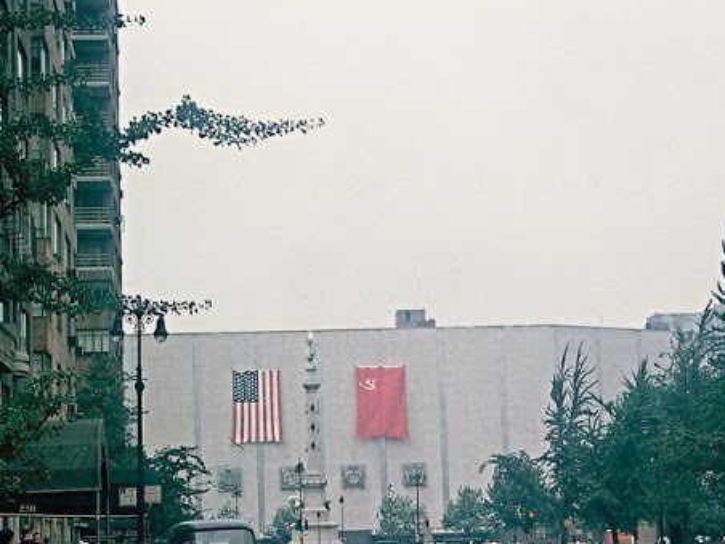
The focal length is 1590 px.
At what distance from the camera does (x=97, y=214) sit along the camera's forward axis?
79462 millimetres

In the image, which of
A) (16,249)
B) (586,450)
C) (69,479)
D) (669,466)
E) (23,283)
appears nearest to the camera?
(23,283)

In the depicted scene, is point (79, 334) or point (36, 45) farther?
point (79, 334)

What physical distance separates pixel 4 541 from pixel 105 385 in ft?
133

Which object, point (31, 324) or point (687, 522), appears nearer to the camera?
point (31, 324)

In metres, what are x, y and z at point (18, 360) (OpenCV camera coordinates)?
(-9.08, 2.33, 41.81)

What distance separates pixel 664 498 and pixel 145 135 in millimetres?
56573

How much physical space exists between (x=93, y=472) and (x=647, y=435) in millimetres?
51794

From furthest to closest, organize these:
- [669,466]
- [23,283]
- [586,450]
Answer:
[586,450] > [669,466] > [23,283]

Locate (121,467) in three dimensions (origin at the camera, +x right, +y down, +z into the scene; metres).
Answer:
(-7.57, 6.14, 49.71)

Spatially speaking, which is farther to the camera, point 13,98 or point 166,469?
point 166,469

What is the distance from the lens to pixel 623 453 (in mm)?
77470

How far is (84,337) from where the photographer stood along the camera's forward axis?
73686mm

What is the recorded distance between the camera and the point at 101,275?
7843cm

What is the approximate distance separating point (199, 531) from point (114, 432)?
29.7 m

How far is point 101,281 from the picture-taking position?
77.4 m

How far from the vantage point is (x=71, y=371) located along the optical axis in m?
18.9

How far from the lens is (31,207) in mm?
48315

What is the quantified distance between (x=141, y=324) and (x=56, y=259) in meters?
28.4

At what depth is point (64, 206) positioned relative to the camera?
6035cm

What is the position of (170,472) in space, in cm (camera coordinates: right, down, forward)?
(-853, 892, 7062)

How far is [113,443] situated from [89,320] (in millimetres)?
8454

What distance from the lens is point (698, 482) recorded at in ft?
239
